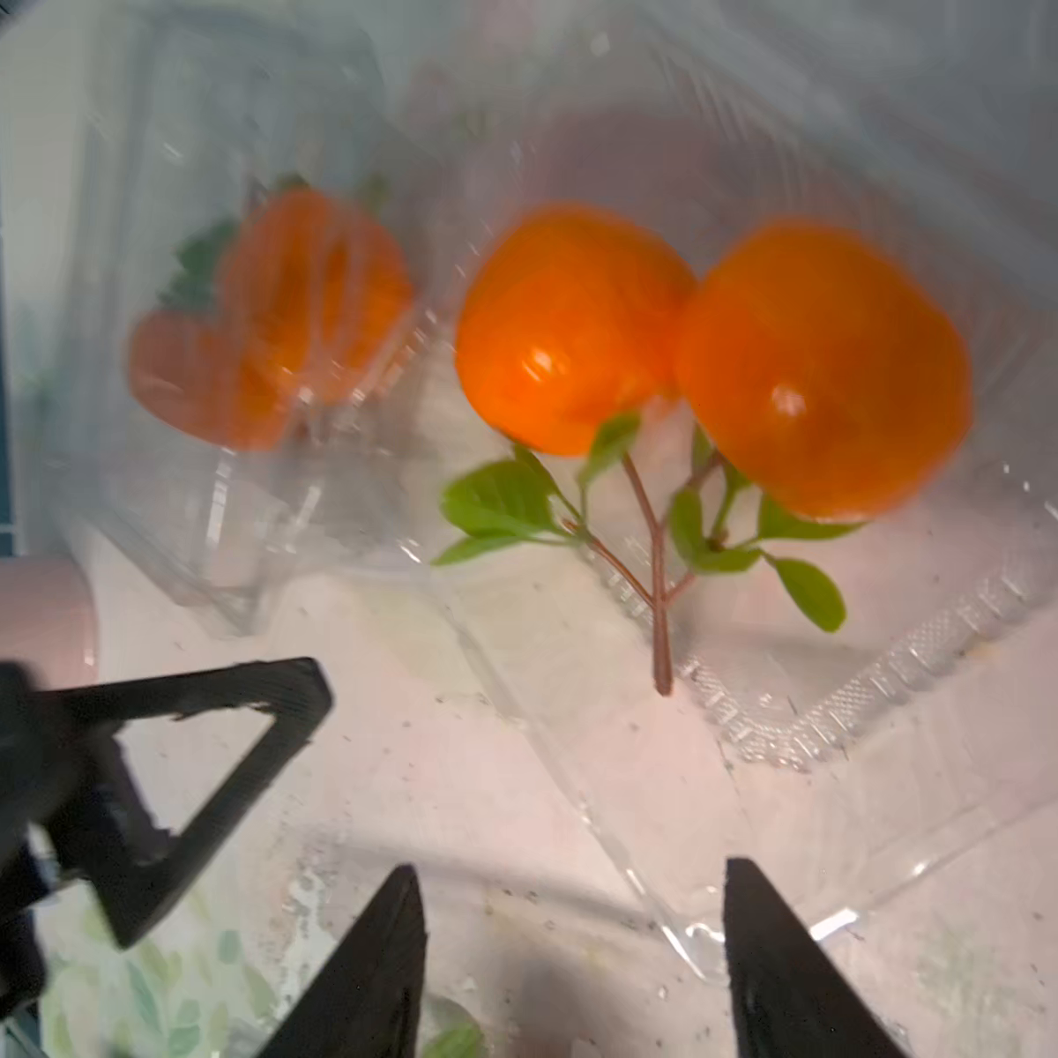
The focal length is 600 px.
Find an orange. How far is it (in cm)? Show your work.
Location: (823, 372)
Endpoints: (711, 271), (932, 472)
Apparent size = √((932 − 711)² + (472 − 271)²) = 299 px
True size ≈ 5.9 cm
Distance = focal length × true size ÷ apparent size = 600 × 5.9 ÷ 299 = 11.8 cm
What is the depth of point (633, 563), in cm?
19.9
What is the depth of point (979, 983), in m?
0.15
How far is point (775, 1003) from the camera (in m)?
0.07
